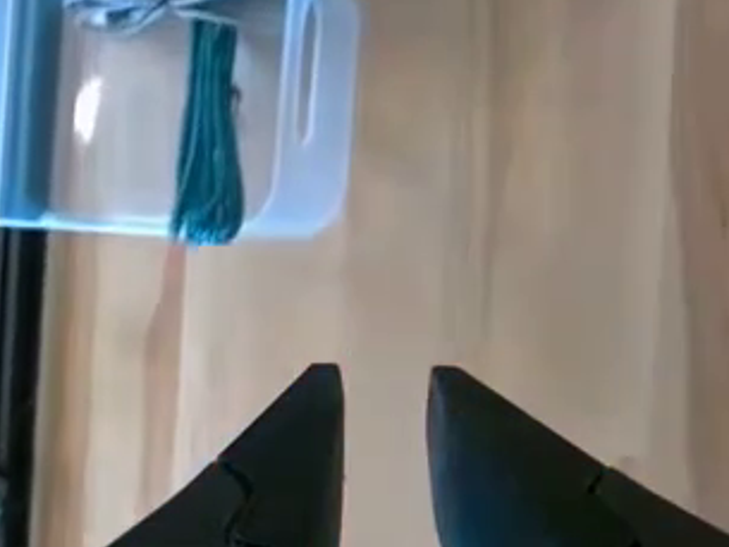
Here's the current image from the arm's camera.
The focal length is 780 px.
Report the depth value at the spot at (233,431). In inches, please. 14.9 in
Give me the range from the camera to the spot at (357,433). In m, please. 0.355 m
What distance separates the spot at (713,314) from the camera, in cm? 30.2 cm
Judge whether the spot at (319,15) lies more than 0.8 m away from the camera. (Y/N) N
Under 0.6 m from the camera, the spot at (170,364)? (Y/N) Y
